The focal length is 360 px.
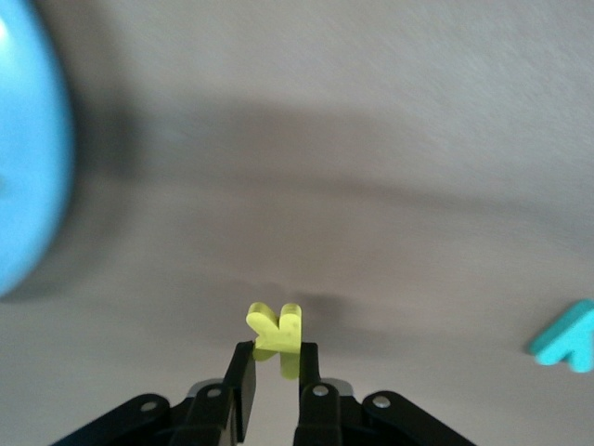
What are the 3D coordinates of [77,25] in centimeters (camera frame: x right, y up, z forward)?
(-9.2, 8.3, 14.7)

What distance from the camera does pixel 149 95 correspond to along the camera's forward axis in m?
0.153

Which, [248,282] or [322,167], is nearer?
[322,167]

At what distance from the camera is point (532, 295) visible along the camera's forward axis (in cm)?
16.0

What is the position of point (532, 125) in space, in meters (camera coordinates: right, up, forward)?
(0.090, 0.039, 0.139)

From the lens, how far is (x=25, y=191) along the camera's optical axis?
0.546 ft

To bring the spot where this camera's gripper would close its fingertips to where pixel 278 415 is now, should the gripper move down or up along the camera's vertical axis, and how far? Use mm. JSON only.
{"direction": "down", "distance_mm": 43}

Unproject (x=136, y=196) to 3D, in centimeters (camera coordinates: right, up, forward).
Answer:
(-7.7, 1.4, 16.8)

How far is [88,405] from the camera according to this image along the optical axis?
21.7cm

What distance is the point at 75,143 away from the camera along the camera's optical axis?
163 millimetres

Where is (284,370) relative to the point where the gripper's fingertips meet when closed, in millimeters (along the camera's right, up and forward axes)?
(4, 1, -10)

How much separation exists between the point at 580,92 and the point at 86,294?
0.241m

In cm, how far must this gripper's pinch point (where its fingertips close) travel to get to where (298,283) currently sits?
3.7

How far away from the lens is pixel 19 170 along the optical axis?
16.4 centimetres

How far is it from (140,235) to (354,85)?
0.120m

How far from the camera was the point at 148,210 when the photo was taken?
6.69 inches

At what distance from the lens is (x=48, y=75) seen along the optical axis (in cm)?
14.1

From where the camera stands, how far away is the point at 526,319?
0.538ft

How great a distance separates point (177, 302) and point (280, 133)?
3.98 inches

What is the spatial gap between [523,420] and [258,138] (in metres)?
0.191

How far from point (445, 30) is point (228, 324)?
0.162 meters

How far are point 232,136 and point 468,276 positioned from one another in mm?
121

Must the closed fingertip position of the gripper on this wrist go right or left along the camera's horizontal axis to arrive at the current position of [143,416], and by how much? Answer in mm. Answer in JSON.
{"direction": "left", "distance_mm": 35}

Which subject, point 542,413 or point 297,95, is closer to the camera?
point 297,95
